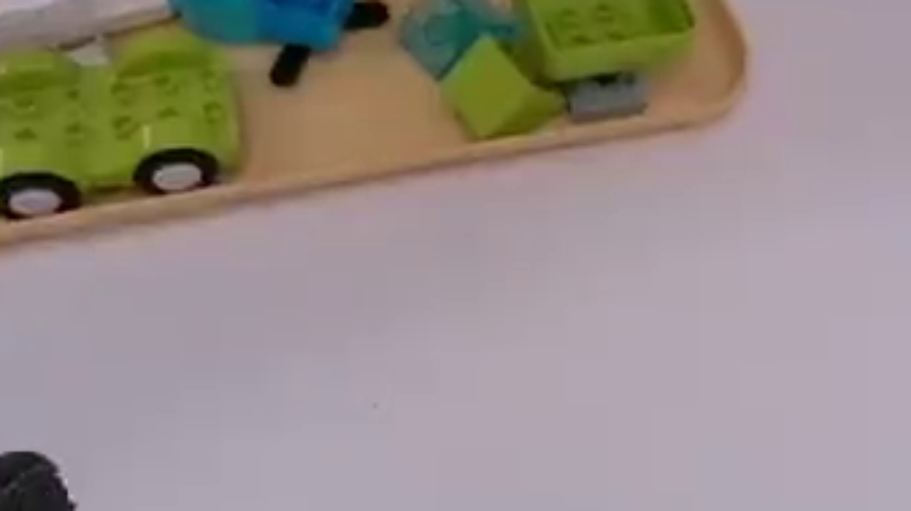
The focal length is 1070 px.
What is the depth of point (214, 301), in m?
0.374
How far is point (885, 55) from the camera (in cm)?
48.7
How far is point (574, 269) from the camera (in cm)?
39.9
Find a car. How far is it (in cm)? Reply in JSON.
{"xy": [63, 131], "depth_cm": 37.9}
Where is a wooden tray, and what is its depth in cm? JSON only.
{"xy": [363, 117], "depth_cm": 42.6}
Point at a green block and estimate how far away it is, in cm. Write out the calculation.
Position in the image: (490, 93)
Edge pixels: (457, 65), (531, 129)
Size in the image = √((531 − 457)² + (129 − 65)²) = 98 px
Actual size ≈ 3.8 cm
Depth = focal length × actual size ÷ size in the image = 1070 × 3.8 ÷ 98 = 41.5 cm
